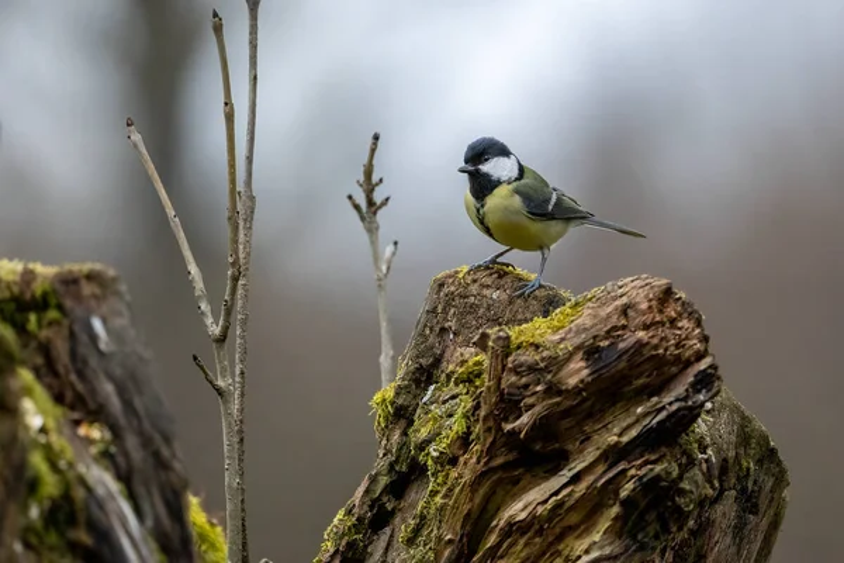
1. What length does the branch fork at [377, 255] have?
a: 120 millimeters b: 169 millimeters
b: 169 millimeters
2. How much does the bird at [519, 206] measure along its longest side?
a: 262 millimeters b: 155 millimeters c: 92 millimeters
b: 155 millimeters
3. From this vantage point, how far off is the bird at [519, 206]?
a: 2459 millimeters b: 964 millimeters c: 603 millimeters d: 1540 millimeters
b: 964 millimeters
